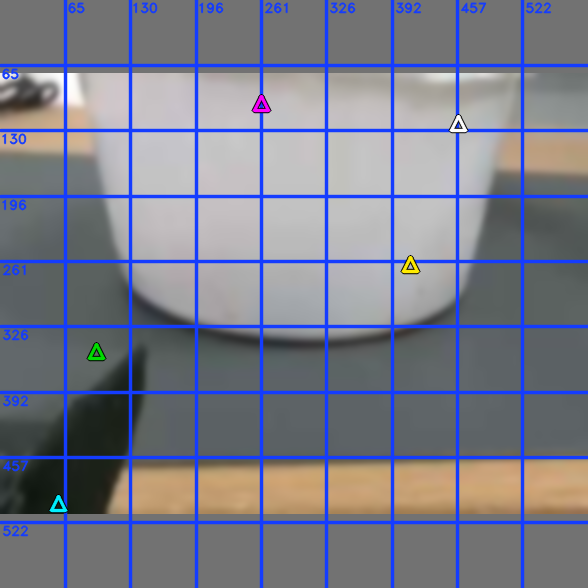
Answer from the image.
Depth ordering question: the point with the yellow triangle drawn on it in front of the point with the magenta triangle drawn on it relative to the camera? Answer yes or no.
No.
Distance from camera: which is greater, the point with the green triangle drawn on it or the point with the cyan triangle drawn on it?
The point with the green triangle drawn on it.
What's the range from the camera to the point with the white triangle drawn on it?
27.0 cm.
